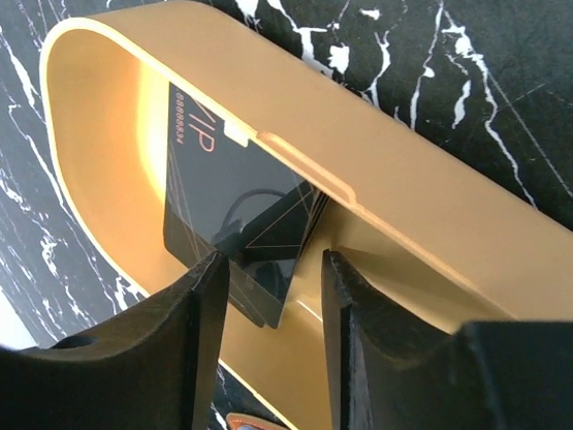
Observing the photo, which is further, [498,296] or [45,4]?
[45,4]

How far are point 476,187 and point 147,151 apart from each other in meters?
0.13

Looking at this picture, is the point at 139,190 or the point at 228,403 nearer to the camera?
the point at 139,190

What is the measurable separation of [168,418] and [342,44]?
0.10 metres

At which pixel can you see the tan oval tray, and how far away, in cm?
[437, 198], 9.4 cm

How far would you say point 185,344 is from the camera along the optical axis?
3.47 inches

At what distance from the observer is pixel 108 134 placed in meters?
0.17

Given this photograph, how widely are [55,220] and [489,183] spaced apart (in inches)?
12.25

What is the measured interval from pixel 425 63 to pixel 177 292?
3.26 inches

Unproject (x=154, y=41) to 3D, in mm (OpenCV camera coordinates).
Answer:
(-32, -42, 107)

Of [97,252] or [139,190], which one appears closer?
[139,190]

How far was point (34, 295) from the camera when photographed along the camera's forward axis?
19.02 inches

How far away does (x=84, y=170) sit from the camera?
0.17 metres

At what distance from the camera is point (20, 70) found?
0.24m

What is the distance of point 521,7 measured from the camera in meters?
0.09

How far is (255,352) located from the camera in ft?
0.54

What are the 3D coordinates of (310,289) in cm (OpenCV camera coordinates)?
(0.9, 2.9, 17.3)

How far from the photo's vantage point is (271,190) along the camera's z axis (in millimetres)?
129
